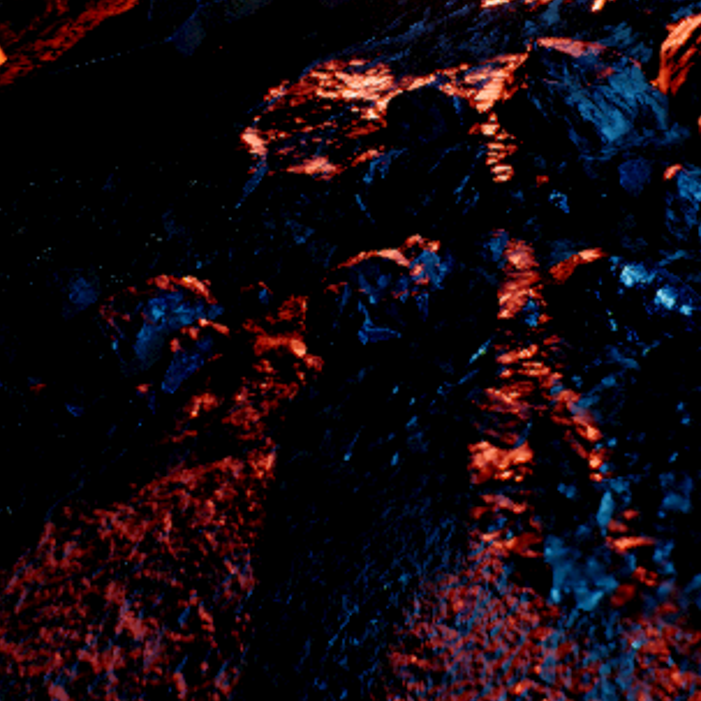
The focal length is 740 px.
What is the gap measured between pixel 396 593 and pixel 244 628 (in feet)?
0.64

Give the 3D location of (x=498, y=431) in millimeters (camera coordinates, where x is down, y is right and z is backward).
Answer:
(104, 211, -1062)

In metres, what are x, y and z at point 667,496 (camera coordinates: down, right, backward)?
(0.16, 0.38, -0.89)

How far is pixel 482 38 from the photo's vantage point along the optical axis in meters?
1.94

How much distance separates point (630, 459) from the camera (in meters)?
0.95

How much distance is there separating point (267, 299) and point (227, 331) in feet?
0.32

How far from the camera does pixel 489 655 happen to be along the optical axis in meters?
0.85

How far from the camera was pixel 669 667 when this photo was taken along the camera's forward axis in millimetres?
772

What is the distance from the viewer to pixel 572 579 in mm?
874

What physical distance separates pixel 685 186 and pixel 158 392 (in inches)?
39.1

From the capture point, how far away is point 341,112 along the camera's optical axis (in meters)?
1.86

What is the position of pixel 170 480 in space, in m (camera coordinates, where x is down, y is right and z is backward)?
(0.19, -0.28, -1.26)

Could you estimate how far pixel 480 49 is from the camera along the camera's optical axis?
1911mm

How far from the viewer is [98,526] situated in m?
1.24

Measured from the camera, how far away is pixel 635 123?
4.66ft
